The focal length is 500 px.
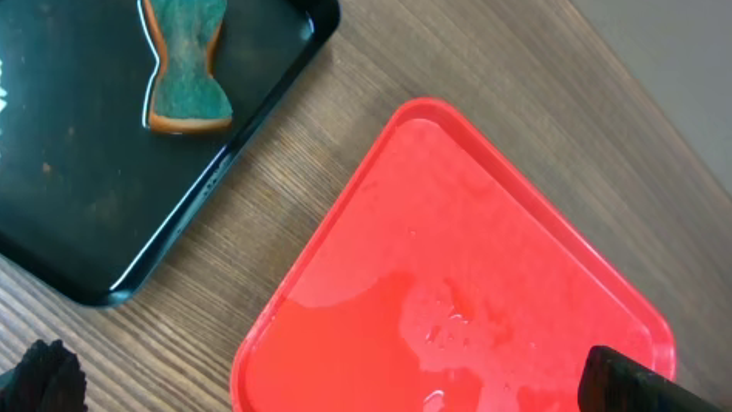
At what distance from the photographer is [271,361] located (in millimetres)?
344

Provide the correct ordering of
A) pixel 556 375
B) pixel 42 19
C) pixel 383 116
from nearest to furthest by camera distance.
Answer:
pixel 42 19 < pixel 383 116 < pixel 556 375

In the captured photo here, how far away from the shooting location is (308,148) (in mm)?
378

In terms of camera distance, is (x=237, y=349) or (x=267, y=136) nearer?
(x=237, y=349)

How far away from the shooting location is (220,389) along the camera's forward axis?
1.072 feet

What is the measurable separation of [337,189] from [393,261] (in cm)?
7.3

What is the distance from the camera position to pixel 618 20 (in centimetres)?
54.5

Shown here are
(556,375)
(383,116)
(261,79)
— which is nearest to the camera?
(261,79)

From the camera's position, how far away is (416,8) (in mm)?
443

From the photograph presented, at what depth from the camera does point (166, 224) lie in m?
0.317

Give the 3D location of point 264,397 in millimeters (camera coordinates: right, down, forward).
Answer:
(-69, 131, 340)

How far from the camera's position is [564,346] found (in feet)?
1.572

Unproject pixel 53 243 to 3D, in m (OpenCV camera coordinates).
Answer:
(-0.186, 0.022, 0.285)

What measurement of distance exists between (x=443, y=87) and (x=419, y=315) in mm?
199

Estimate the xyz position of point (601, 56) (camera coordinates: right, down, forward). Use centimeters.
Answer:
(25.6, -16.4, 56.0)

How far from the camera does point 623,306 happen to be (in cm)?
52.3

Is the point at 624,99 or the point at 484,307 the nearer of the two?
the point at 484,307

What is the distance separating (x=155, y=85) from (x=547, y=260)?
37.0 cm

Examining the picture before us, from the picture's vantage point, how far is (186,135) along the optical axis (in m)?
0.330

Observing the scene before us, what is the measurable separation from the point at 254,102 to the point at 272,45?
0.048 metres

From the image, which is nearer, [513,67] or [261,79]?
[261,79]

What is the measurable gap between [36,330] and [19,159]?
102 mm

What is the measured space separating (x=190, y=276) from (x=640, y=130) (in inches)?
19.99
